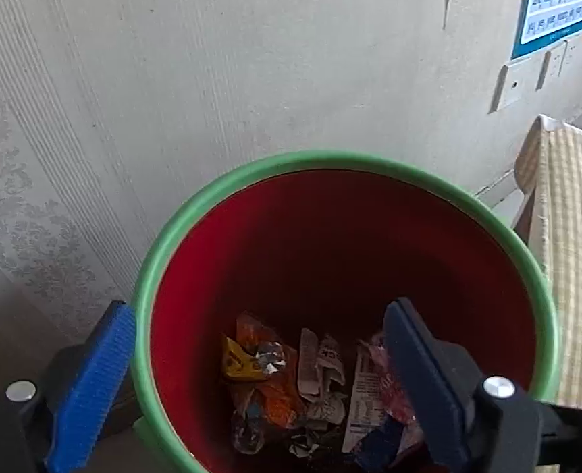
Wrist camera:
Question: What's the camera depth reading for the bin at 191,457? Answer in cm.
Answer: 17.9 cm

Question: For this image, determine the depth of the point at 398,194. Answer in cm.
Answer: 29.0 cm

Question: Given the point at 127,34 and the point at 64,365, return the one closer to the camera.
Answer: the point at 64,365

Question: distance from camera to the point at 85,78? Answer in cm.
Answer: 24.4 cm

Question: How far away from the viewer does the point at 425,330 sit? Answer in cm.
Answer: 9.8 cm

Question: From where the camera stands, is the point at 112,454 or the point at 358,92 closer?
Answer: the point at 358,92

Question: I need the actual distance from the point at 358,92 to the bin at 191,457, not the on-screen one. Answer in cm.
Answer: 36.0 cm

